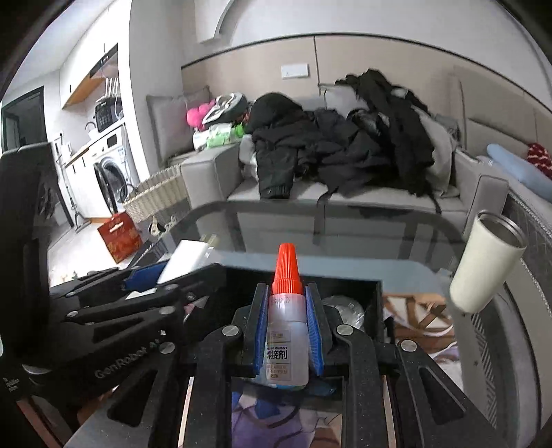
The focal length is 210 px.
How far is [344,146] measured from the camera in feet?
2.49

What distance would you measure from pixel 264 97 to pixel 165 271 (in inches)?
41.36

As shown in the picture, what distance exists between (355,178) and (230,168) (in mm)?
511

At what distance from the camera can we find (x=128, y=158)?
104.4cm

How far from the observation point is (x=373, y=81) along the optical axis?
0.68 metres

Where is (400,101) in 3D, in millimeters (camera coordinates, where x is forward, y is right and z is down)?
(612, 450, -541)

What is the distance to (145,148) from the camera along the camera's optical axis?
3.408ft

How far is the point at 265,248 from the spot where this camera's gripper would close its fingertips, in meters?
0.26

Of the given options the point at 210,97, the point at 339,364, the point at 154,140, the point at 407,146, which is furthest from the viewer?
the point at 210,97

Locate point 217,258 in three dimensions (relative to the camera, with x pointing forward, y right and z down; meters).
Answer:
(0.145, -0.049, 0.014)

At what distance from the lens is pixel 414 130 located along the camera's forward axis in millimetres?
579

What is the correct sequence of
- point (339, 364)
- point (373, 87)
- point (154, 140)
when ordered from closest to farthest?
point (339, 364) < point (373, 87) < point (154, 140)

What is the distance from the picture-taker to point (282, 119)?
92.1 cm

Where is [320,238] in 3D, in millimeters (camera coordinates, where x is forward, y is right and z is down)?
(397, 66, 0)

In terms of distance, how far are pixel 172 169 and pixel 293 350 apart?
1.34m

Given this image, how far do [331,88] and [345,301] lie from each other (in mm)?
1080

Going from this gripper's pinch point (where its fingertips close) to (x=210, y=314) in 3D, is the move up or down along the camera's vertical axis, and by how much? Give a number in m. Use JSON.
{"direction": "down", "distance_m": 0.045}

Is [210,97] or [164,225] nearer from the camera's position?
[164,225]

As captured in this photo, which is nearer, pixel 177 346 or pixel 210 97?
pixel 177 346

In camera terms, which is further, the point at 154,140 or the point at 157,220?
the point at 154,140

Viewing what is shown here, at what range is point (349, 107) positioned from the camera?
2.703 feet

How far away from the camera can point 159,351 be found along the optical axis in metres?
0.06

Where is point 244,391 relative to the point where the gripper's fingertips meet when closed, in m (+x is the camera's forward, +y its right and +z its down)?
(0.043, -0.043, 0.119)

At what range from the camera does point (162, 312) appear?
7.5 centimetres

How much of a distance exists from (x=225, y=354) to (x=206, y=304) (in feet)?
0.51

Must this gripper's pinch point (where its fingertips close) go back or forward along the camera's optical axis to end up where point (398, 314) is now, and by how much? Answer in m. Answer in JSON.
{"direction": "forward", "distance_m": 0.102}

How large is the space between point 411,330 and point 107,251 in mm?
1676
